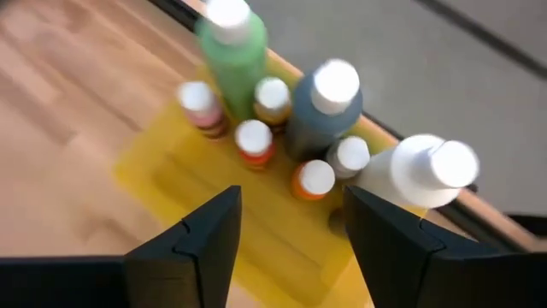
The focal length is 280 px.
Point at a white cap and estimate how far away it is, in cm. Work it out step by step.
Position in the image: (337, 84)
Edge pixels: (318, 110), (348, 63)
Size in the image = √((348 - 318)² + (110 - 63)²) = 56 px
True size ≈ 3.3 cm
Distance from the camera = focal length · true size / size in the image = 280 · 3.3 / 56 = 16.5 cm
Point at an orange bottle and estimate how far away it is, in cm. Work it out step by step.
Position in the image: (253, 133)
Edge pixels: (238, 147), (271, 142)
Size in the image = √((271 - 238)² + (147 - 142)²) = 33 px
True size ≈ 2.8 cm
Distance from the camera = focal length · true size / size in the image = 280 · 2.8 / 33 = 23.8 cm
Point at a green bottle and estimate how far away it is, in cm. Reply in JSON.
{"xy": [232, 34], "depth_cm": 18.4}
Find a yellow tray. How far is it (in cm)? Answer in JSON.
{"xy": [297, 269], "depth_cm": 29.8}
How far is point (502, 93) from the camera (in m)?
1.241
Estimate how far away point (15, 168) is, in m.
0.317
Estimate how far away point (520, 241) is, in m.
0.292
